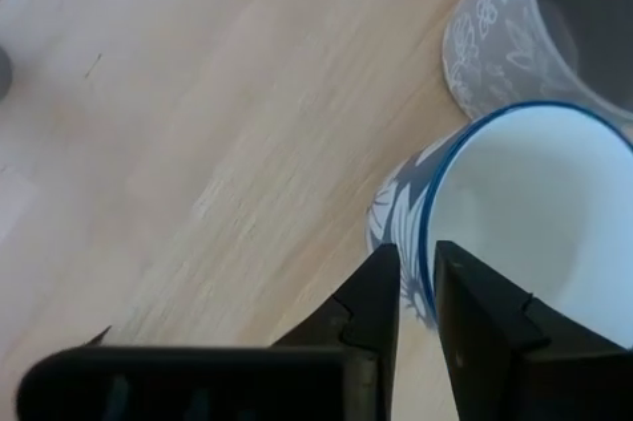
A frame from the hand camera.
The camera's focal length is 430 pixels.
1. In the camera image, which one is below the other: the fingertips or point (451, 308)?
point (451, 308)
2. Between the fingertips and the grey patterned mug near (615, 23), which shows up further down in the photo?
the fingertips
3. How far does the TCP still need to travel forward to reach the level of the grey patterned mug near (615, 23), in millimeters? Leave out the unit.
136
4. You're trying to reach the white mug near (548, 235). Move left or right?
right
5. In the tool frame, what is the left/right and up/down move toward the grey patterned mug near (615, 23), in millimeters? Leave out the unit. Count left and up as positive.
-116, 59
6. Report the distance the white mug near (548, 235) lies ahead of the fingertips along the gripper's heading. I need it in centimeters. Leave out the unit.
5.4
